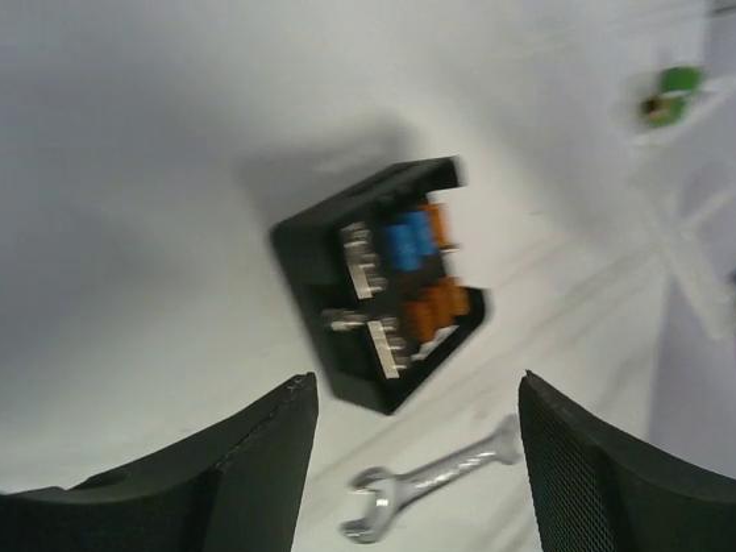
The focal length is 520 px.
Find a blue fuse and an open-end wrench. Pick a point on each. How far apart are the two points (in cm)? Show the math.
Blue fuse: at (404, 253), depth ≈ 20.8 cm
Open-end wrench: at (393, 490), depth ≈ 26.7 cm
Offset across the image ≈ 11.6 cm
Depth offset = 26.7 - 20.8 = 5.9 cm
Total distance = sqrt(offset across the image^2 + depth offset^2) = sqrt(11.6^2 + 5.9^2) = 13.0 cm
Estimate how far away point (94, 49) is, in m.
0.15
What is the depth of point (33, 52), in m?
0.14
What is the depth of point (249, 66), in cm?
18.3
